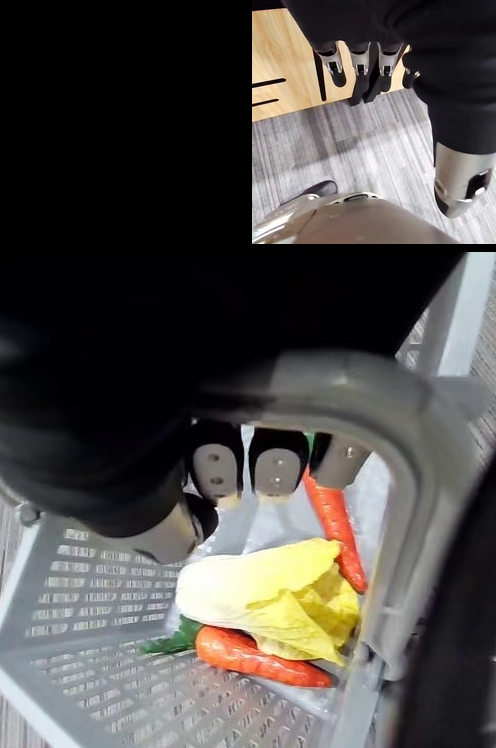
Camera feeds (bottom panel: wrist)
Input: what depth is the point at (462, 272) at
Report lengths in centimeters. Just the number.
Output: 15
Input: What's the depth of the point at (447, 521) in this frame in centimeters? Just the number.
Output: 9
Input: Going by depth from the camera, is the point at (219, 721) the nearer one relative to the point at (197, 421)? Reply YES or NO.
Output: NO
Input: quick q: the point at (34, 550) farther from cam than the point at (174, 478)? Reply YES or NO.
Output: YES
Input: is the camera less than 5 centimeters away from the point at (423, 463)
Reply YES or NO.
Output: NO
